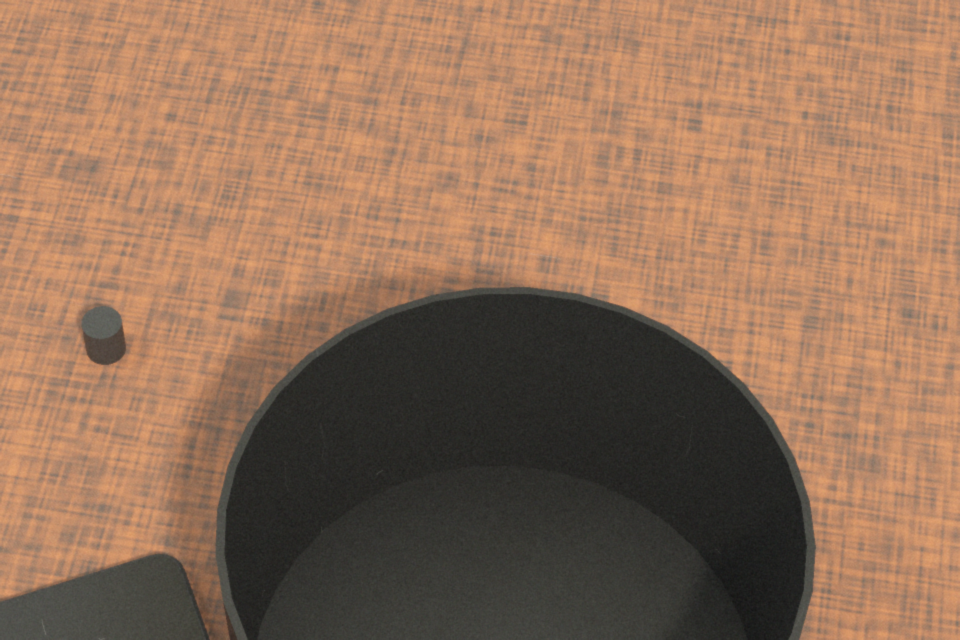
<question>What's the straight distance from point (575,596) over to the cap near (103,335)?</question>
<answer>21.7 cm</answer>
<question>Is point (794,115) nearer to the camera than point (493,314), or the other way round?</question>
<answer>point (493,314)</answer>
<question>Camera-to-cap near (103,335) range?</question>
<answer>94.5 cm</answer>
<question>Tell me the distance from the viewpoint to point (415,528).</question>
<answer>91.4 cm</answer>
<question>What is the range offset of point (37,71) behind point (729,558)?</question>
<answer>16.2 cm</answer>
